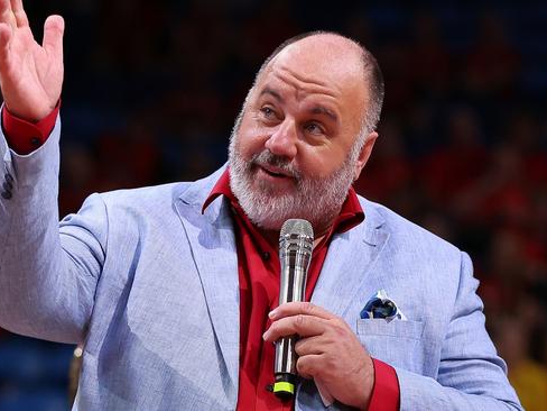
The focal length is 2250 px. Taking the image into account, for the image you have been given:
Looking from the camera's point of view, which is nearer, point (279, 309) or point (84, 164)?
point (279, 309)

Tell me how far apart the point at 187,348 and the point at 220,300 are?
0.58 feet

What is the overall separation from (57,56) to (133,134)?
12.5m

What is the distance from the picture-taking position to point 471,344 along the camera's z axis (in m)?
5.02

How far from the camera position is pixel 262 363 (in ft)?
15.5

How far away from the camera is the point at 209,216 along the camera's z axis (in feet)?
16.9

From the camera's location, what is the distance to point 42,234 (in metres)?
4.14

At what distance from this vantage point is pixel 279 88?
17.0ft

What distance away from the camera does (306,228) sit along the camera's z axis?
477 centimetres

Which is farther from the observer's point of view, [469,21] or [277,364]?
[469,21]

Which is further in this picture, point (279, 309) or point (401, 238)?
point (401, 238)

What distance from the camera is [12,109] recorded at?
13.3 feet

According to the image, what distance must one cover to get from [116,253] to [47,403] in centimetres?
851

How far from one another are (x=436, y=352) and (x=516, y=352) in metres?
7.75

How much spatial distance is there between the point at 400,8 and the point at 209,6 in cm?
210

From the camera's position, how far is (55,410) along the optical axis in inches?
511

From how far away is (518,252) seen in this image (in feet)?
46.9

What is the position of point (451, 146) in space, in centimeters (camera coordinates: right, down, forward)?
(131, -44, 1660)

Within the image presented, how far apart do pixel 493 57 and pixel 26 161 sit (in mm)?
14276

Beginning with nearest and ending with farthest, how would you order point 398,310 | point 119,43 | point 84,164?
point 398,310
point 84,164
point 119,43

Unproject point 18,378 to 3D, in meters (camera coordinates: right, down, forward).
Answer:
(-1.55, 1.05, 13.62)

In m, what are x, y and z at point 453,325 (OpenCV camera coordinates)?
(0.40, 0.27, 5.04)

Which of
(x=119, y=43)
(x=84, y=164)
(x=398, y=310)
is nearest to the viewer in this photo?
(x=398, y=310)
